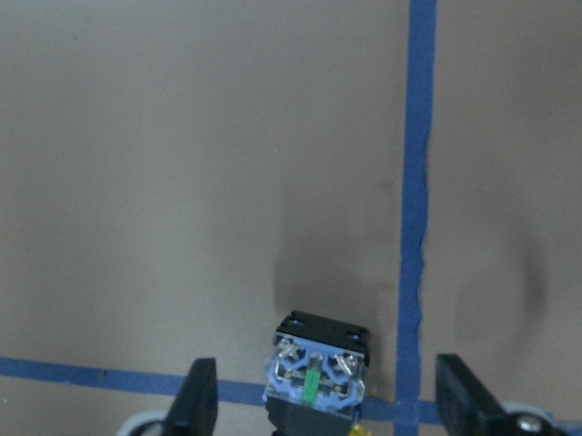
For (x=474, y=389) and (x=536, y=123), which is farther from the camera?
(x=536, y=123)

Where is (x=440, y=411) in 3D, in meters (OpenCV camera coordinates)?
(0.051, 0.066, 0.144)

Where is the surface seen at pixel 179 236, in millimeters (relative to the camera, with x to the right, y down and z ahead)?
(-49, 7, 183)

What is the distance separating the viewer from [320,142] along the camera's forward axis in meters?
0.167

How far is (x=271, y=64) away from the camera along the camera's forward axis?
16.8 cm

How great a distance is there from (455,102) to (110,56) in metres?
0.144

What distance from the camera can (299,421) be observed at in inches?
5.74

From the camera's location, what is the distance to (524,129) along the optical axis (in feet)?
0.497

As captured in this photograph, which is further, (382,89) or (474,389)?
(382,89)

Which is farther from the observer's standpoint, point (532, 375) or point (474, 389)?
point (532, 375)

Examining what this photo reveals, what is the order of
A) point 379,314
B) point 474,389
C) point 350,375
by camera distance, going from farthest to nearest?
point 379,314, point 350,375, point 474,389

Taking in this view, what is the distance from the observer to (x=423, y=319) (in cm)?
16.5

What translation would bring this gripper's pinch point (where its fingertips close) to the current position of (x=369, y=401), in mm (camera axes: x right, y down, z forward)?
(19, 16, 12)

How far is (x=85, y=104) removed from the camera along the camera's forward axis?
187 millimetres

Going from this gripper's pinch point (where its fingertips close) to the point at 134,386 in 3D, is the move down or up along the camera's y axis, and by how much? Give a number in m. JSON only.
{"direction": "down", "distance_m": 0.019}

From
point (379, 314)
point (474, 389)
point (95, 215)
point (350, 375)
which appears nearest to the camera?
point (474, 389)

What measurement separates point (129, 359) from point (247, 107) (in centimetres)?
12.5

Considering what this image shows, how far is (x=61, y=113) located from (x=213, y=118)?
73 millimetres

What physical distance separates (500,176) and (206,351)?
13.9 cm

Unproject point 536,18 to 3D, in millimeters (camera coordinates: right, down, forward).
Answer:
(86, -71, 148)

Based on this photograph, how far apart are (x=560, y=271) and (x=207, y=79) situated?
155mm

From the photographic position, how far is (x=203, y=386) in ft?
0.425

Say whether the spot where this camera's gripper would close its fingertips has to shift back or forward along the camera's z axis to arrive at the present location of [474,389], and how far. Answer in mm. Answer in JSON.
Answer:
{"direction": "back", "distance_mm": 37}

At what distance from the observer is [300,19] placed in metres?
0.164

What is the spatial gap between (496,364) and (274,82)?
0.140m

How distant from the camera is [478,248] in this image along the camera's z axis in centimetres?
15.8

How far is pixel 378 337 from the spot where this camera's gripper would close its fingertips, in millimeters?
26
